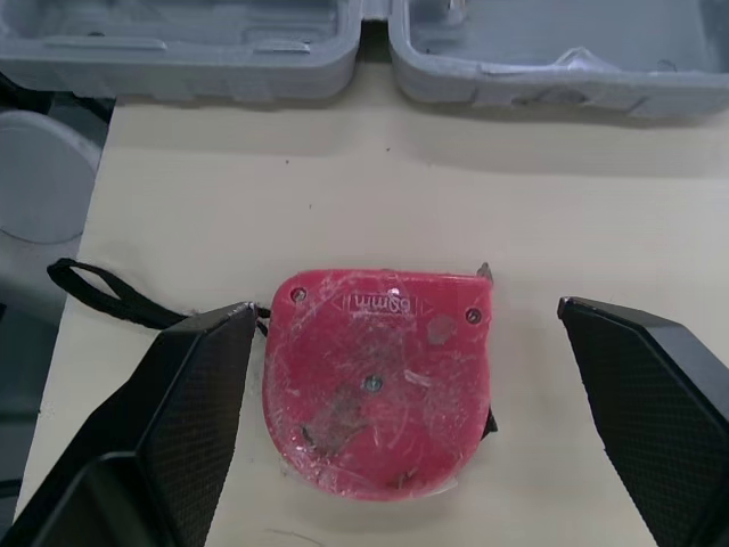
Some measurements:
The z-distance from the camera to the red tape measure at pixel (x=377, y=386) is 11 cm.
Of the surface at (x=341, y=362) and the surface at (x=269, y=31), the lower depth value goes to the surface at (x=341, y=362).
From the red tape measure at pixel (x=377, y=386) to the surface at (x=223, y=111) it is 10 cm.
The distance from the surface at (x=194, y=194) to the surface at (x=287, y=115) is 4 cm.
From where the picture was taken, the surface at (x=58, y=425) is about 12 cm away.
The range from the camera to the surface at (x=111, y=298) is 13 cm.
